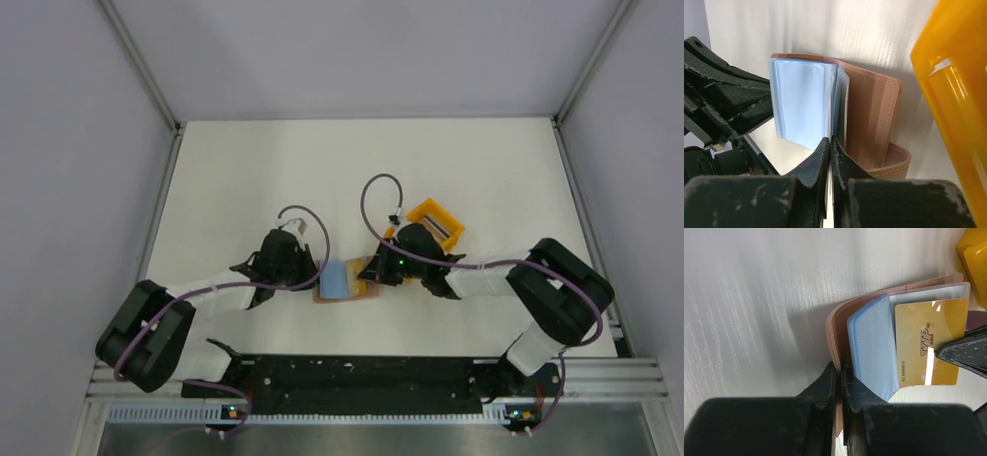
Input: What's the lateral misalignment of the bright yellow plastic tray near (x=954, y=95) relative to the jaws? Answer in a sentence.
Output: For the fingers to line up with the bright yellow plastic tray near (x=954, y=95), the hand should shift 0.050 meters to the right.
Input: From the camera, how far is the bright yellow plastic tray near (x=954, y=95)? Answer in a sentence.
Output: The picture puts the bright yellow plastic tray near (x=954, y=95) at a depth of 0.071 meters.
